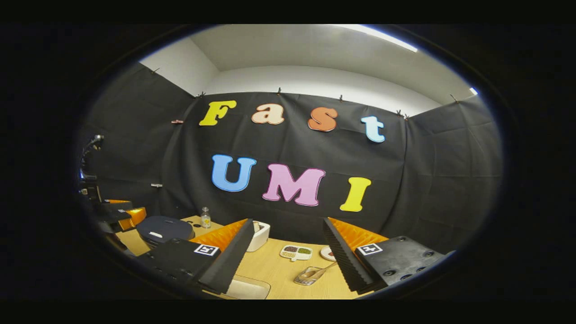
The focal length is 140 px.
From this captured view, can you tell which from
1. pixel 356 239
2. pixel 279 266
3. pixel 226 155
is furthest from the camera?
pixel 226 155

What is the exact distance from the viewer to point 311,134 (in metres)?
0.81

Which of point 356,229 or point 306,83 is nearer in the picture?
point 356,229

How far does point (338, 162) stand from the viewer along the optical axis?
0.79 m

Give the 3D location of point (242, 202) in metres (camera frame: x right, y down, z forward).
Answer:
(-0.294, 0.219, 0.830)

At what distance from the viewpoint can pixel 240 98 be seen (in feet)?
2.86

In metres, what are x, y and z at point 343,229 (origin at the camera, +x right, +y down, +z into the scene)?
(0.052, 0.061, 0.110)

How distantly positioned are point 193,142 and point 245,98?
559 mm

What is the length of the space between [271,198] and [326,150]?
0.47m

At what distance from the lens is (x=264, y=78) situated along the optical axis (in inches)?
35.86

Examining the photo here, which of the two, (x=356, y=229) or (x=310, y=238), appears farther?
(x=310, y=238)

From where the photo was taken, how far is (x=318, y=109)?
824 millimetres

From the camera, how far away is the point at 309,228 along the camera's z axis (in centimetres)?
77.7

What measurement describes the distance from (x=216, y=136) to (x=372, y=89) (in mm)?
1430

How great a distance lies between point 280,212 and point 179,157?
0.91 metres

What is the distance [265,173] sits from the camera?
82.7cm

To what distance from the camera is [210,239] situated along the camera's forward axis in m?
0.09
